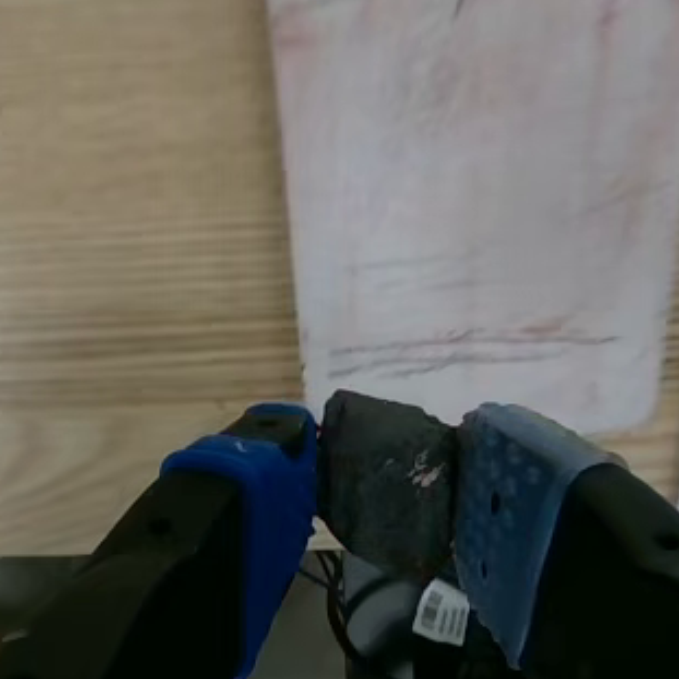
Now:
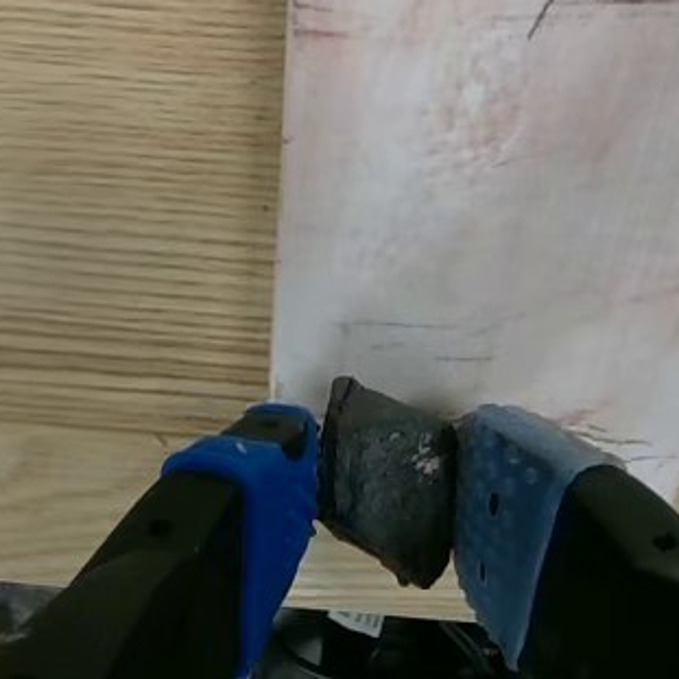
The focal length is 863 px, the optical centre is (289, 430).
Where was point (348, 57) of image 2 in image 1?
[320, 55]
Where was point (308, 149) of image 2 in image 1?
[301, 131]
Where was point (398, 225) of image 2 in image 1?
[380, 181]
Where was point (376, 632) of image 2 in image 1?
[460, 641]
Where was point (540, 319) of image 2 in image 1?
[509, 243]
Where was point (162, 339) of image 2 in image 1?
[211, 316]
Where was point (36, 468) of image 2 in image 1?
[119, 445]
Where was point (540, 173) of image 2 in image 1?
[485, 121]
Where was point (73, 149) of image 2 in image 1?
[124, 167]
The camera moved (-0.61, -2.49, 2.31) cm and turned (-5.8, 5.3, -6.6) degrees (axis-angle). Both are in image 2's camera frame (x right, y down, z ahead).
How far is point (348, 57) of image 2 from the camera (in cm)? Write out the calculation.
Match in image 1: (320, 55)
Lens distortion: small
With the camera's turn undone = (320, 55) rotated by (5.8, -5.3, 6.6) degrees = (290, -51)
Disparity in y = -51 − 57 = -108 px
Pixels from centre = -51 − 430 = -481 px
Depth = (focal length × move down − pixels from centre × move ahead) ÷ disparity = (863 × (-2.49) − (-481) × 2.31) ÷ (-108) = (-2148.87 − (-1111.11)) ÷ (-108) = -1037.76 ÷ (-108) = 9.6 cm
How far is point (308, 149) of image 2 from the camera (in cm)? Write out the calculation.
Match in image 1: (301, 131)
Lens distortion: small
With the camera's turn undone = (301, 131) rotated by (5.8, -5.3, 6.6) degrees = (261, 28)
Disparity in y = 28 − 149 = -121 px
Pixels from centre = 28 − 430 = -402 px
Depth = (focal length × move down − pixels from centre × move ahead) ÷ disparity = (863 × (-2.49) − (-402) × 2.31) ÷ (-121) = (-2148.87 − (-928.62)) ÷ (-121) = -1220.25 ÷ (-121) = 10.1 cm
